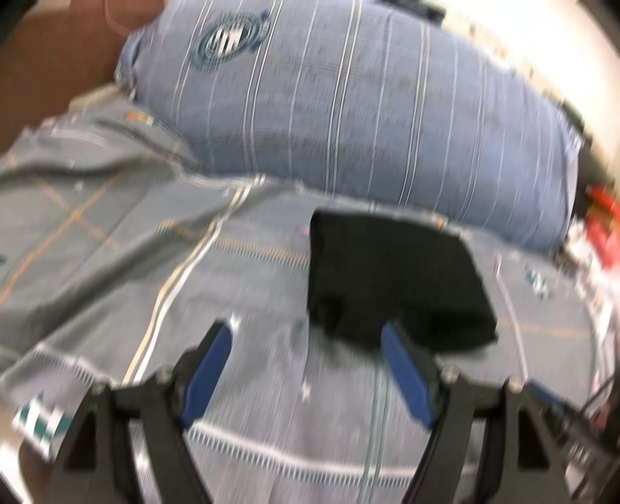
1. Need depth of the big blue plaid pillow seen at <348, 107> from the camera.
It's roughly 397 mm from the lens.
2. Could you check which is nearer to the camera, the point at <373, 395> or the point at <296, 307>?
I'd say the point at <373, 395>.
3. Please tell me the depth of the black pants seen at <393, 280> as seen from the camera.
Around 208 mm.
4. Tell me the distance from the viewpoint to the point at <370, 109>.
399 mm or so.
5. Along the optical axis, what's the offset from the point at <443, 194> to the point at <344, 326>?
About -283 mm.
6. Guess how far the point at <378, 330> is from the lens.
About 183 mm from the camera.
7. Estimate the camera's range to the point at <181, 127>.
It's about 400 mm away.
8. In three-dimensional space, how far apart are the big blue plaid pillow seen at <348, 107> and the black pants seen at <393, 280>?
Best guess: 349 mm.
